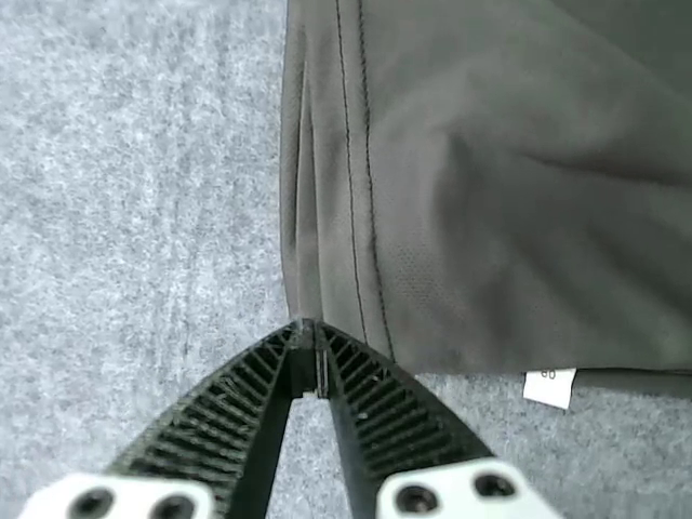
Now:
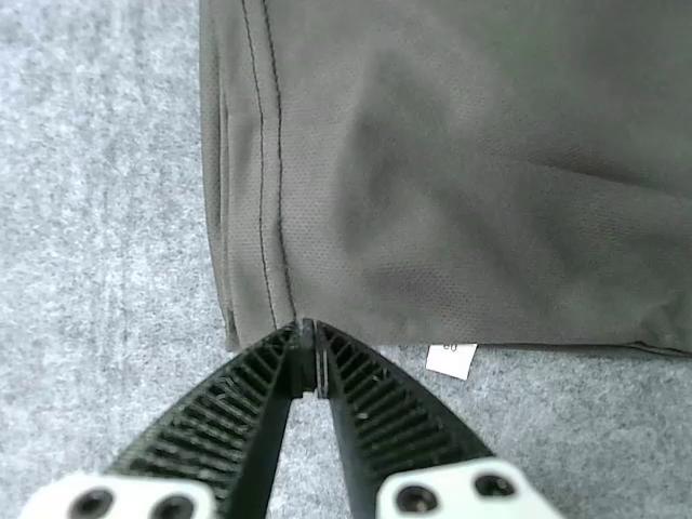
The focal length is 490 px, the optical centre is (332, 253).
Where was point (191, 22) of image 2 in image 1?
[277, 36]
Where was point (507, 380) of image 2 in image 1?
[580, 422]
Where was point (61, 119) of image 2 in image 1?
[137, 126]
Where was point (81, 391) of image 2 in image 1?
[137, 402]
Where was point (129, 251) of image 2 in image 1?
[196, 263]
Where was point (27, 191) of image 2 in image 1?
[98, 197]
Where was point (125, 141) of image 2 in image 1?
[201, 151]
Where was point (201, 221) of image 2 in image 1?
[272, 236]
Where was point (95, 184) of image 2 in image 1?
[167, 193]
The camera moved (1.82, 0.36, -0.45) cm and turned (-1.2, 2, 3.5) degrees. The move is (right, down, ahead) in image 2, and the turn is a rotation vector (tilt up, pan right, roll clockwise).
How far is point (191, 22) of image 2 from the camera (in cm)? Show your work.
Same point in image 1: (277, 36)
Lens distortion: small
With the camera's turn undone = (277, 36) rotated by (1.2, -2, -3.5) degrees = (245, 27)
Disparity in x = 245 - 191 = 54 px
Pixels from centre = 245 - 332 = -87 px
Depth = (focal length · move right - pixels from centre · move ahead) / disparity = (490 · 1.82 - (-87) · (-0.45)) / 54 = (891.8 - 39.15) / 54 = 852.65 / 54 = 15.8 cm
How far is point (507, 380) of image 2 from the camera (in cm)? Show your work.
Same point in image 1: (580, 422)
Lens distortion: small
With the camera's turn undone = (580, 422) rotated by (1.2, -2, -3.5) degrees = (567, 393)
Disparity in x = 567 - 507 = 60 px
Pixels from centre = 567 - 332 = 235 px
Depth = (focal length · move right - pixels from centre · move ahead) / disparity = (490 · 1.82 - 235 · (-0.45)) / 60 = (891.8 - (-105.75)) / 60 = 997.55 / 60 = 16.6 cm
